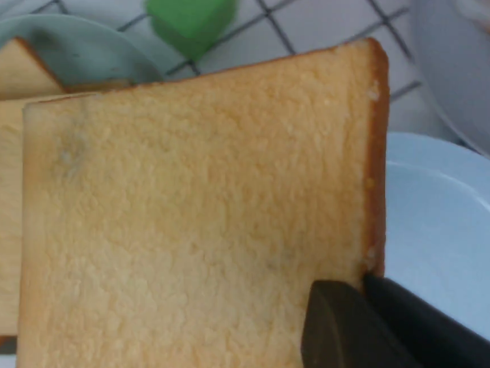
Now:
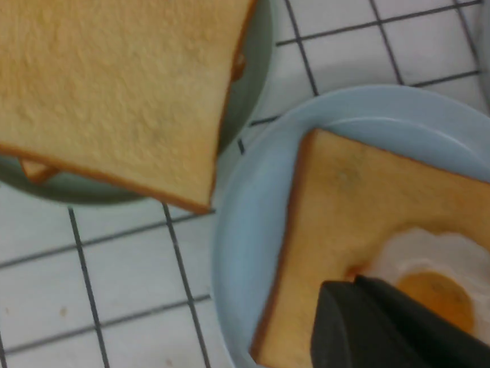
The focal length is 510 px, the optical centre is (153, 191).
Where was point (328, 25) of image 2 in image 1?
hidden
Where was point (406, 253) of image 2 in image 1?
hidden
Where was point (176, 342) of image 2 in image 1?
out of view
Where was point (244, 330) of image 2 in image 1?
out of view
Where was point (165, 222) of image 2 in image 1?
hidden
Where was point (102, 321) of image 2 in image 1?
out of view
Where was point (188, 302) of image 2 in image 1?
out of view
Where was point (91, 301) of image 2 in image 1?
out of view
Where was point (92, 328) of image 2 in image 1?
out of view
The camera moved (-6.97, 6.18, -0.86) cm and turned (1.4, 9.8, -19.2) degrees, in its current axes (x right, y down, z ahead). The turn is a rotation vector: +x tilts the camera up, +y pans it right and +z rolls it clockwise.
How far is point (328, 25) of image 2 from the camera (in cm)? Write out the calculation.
Same point in image 1: hidden, so can't triangulate
Estimated depth ≈ 31.4 cm
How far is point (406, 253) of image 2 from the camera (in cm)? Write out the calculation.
Same point in image 1: hidden, so can't triangulate
Estimated depth ≈ 24.5 cm
